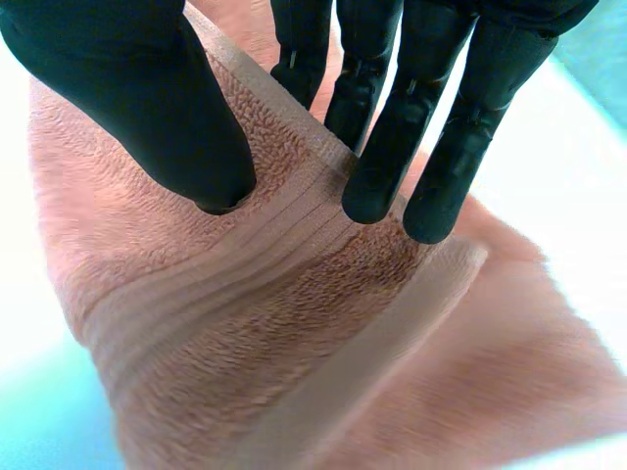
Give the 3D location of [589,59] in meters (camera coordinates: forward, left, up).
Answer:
(0.531, -0.388, 0.240)

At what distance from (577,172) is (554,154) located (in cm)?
3.0

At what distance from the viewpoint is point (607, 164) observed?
435 millimetres

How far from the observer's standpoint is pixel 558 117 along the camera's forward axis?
444 mm

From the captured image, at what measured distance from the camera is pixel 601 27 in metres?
0.514

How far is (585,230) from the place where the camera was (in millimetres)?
327

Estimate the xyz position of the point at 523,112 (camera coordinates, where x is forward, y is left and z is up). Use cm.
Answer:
(40.3, -22.5, 12.6)

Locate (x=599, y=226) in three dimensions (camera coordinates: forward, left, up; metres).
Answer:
(0.341, -0.258, 0.005)

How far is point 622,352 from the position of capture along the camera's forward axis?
0.227m

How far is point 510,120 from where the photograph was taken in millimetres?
376

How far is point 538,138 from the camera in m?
0.385

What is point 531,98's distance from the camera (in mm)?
437

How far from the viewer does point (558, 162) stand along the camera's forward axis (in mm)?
376
